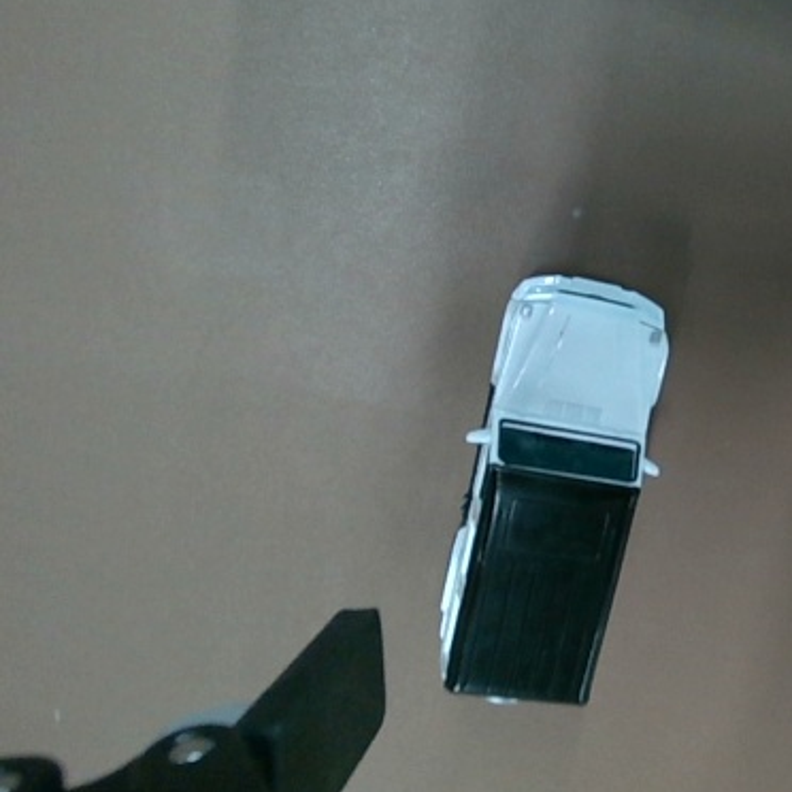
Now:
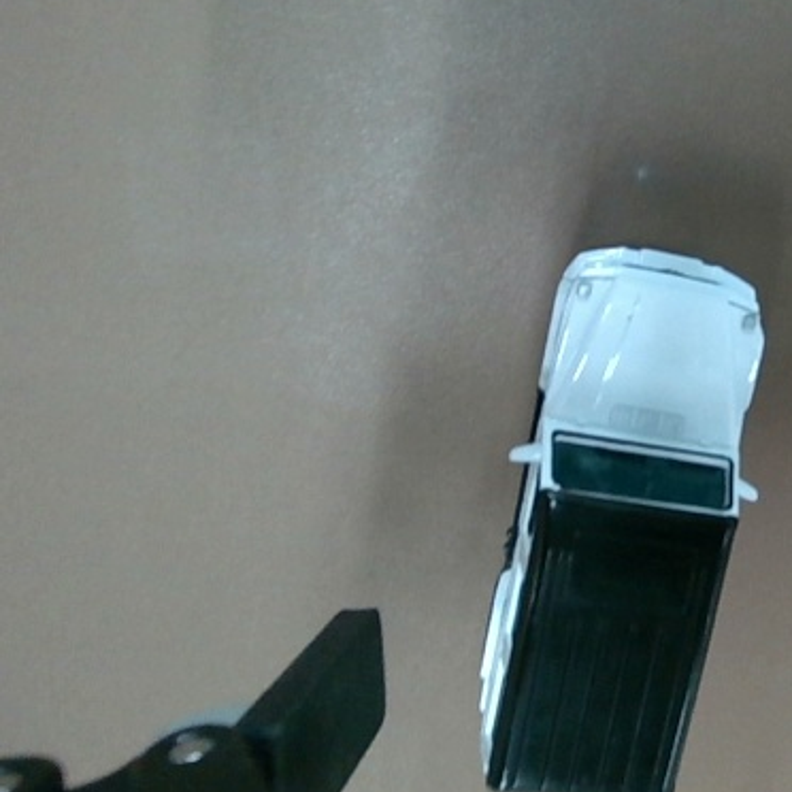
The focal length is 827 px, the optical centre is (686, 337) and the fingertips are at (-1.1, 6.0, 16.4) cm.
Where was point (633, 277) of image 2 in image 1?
[565, 301]
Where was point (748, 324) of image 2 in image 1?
[655, 339]
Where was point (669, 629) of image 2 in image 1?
[586, 571]
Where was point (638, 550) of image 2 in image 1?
[563, 511]
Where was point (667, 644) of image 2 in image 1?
[584, 582]
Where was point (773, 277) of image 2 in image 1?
[682, 297]
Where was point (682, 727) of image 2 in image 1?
[596, 645]
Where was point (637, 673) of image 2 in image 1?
[561, 604]
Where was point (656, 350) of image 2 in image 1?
[582, 358]
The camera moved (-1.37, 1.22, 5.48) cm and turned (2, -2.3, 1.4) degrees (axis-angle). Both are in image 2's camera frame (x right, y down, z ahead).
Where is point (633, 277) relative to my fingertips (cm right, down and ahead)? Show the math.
Match in image 1: (565, 301)
Lens distortion: small
With the camera's turn undone = (565, 301) rotated by (-2, 2.3, -1.4) degrees = (598, 333)
Disparity in y = 333 - 277 = 56 px
Pixels from centre = 333 - 337 = -4 px
Depth = (focal length × move down - pixels from centre × move ahead) / disparity = (827 × 1.22 - (-4) × 5.48) / 56 = (1008.94 - (-21.92)) / 56 = 1030.86 / 56 = 18.4 cm
Right of the camera = (x - centre x) × depth / focal length = (633 - 686) × 18.4 / 827 = -1.2 cm
Down from the camera = (y - centre y) × depth / focal length = (277 - 337) × 18.4 / 827 = -1.3 cm
Offset = (right, down, depth) - fingertips = (-1.2, -1.3, 18.4) - (-1.1, 6.0, 16.4) = (-0.1, -7.3, 2.0) cm
Between the fingers? no
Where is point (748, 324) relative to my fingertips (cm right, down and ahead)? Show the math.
Match in image 1: (655, 339)
Lens distortion: small
With the camera's turn undone = (655, 339) rotated by (-2, 2.3, -1.4) degrees = (689, 368)
Disparity in x = 689 - 748 = -59 px
Pixels from centre = 689 - 686 = 3 px
Depth = (focal length × move right - pixels from centre × move ahead) / disparity = (827 × (-1.37) - 3 × 5.48) / (-59) = (-1132.99 - 16.44) / (-59) = -1149.43 / (-59) = 19.5 cm
Right of the camera = (x - centre x) × depth / focal length = (748 - 686) × 19.5 / 827 = 1.5 cm
Down from the camera = (y - centre y) × depth / focal length = (324 - 337) × 19.5 / 827 = -0.3 cm
Offset = (right, down, depth) - fingertips = (1.5, -0.3, 19.5) - (-1.1, 6.0, 16.4) = (2.6, -6.3, 3.1) cm
Between the fingers? no
